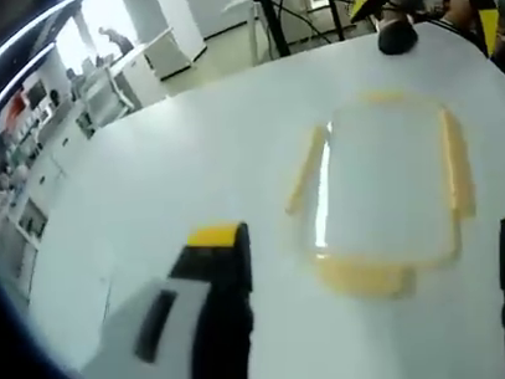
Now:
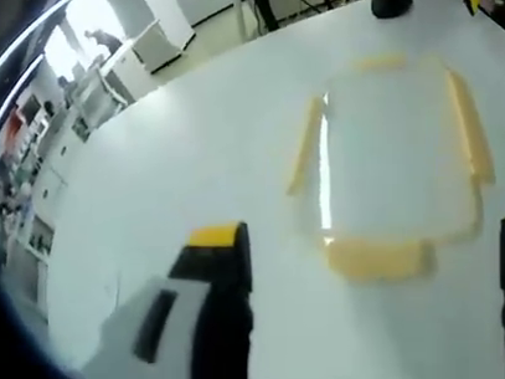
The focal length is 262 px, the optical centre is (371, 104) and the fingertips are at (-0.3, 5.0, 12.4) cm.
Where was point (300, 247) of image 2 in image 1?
[297, 262]
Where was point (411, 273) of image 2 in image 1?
[396, 292]
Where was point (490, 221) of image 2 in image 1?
[469, 250]
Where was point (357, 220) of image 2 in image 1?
[351, 241]
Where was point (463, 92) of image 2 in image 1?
[455, 131]
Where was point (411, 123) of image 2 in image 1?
[405, 157]
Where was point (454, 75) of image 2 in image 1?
[449, 114]
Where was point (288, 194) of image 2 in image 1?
[287, 212]
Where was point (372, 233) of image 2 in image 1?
[363, 254]
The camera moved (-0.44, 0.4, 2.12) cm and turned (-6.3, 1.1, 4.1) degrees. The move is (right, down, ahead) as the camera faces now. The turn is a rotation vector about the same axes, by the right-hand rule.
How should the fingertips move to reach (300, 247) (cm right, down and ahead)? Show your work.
Match in image 1: (297, 262)
Lens distortion: too large to triangulate
Estimated depth ≈ 17.3 cm
Right of the camera ≈ -5.4 cm
Down from the camera ≈ 10.9 cm
From the fingertips = (right, down, depth) - fingertips = (-5.4, 10.9, 17.3) - (-0.3, 5.0, 12.4) = (-5.1, 5.9, 4.9) cm
Between the fingers? no
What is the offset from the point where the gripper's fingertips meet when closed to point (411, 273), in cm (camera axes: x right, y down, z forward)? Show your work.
Match in image 1: (396, 292)
Lens distortion: too large to triangulate
Estimated depth ≈ 14.3 cm
Right of the camera ≈ 2.6 cm
Down from the camera ≈ 11.0 cm
From the fingertips = (right, down, depth) - fingertips = (2.6, 11.0, 14.3) - (-0.3, 5.0, 12.4) = (2.9, 6.0, 1.9) cm
Between the fingers? no
